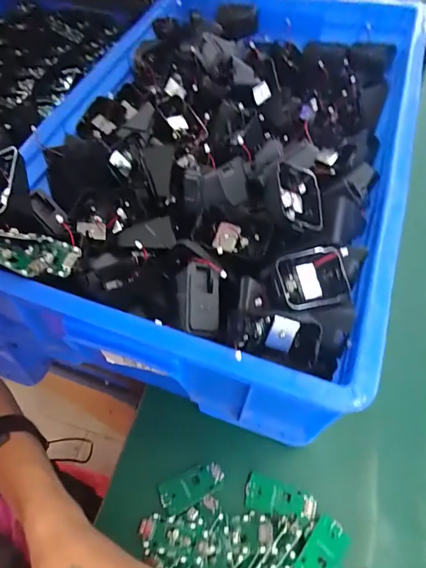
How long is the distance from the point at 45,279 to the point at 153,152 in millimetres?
233

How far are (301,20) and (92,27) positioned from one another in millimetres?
429

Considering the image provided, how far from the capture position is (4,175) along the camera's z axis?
0.389 metres

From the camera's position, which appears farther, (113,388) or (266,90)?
(113,388)

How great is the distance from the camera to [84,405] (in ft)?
3.465

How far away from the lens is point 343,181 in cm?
41.1

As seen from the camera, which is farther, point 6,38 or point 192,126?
point 6,38

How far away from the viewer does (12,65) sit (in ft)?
2.653

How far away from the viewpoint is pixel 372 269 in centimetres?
37.2

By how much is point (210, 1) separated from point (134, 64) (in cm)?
21.3

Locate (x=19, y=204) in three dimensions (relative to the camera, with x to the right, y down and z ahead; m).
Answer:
(-0.184, -0.073, 0.374)

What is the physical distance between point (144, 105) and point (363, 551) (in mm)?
562

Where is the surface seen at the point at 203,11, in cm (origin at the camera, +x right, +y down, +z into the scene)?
(-2.0, -43.4, 70.8)

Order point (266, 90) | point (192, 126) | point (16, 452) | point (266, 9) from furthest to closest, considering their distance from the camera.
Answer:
point (266, 9) > point (266, 90) > point (192, 126) > point (16, 452)

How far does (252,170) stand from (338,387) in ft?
0.795

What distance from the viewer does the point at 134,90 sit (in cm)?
55.6

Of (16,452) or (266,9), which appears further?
(266,9)

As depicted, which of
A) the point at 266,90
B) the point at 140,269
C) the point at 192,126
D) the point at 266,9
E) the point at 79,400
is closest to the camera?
the point at 140,269

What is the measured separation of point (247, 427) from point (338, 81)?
0.569 m

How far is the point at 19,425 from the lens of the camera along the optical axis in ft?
1.090

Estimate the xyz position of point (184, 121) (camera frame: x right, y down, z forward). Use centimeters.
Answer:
(-4.1, -21.5, 56.9)

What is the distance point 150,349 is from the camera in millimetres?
310

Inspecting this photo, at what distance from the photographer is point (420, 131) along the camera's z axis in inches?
29.09
